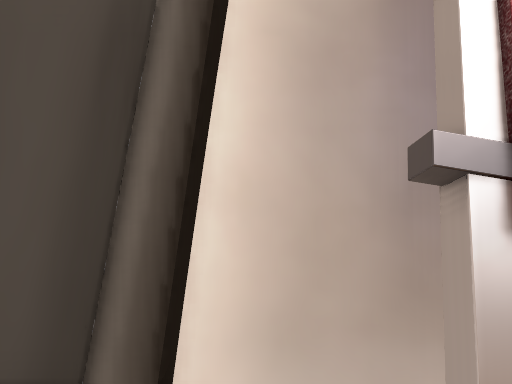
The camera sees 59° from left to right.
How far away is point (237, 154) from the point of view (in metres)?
0.751

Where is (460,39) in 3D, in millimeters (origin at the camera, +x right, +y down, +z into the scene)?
(225, -167, 499)

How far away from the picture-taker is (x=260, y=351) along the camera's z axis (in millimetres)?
669

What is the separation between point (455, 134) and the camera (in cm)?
45.5

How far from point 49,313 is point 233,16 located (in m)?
0.622

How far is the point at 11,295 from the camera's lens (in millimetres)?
291

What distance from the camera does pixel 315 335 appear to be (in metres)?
0.691

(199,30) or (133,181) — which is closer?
(133,181)

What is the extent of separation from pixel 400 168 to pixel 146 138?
43.9cm

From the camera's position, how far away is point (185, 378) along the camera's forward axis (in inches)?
25.18

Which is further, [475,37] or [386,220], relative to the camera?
[386,220]

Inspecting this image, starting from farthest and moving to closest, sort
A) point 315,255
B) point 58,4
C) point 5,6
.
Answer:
point 315,255 → point 58,4 → point 5,6

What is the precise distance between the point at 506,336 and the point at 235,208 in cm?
42.0

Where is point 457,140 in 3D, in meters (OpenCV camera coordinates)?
(0.201, -0.051, 0.454)

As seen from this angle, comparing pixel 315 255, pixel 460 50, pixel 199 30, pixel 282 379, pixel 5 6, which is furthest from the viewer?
pixel 199 30

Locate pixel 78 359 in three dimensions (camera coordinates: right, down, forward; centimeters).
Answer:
(-21.9, 20.7, 56.1)

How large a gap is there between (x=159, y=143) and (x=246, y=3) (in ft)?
1.057

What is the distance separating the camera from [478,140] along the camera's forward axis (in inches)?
18.05

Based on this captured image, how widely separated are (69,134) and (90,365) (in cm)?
38.6

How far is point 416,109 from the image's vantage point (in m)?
0.844

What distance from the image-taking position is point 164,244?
2.253 ft

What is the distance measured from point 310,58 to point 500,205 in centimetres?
48.4

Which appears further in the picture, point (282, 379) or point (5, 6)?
point (282, 379)
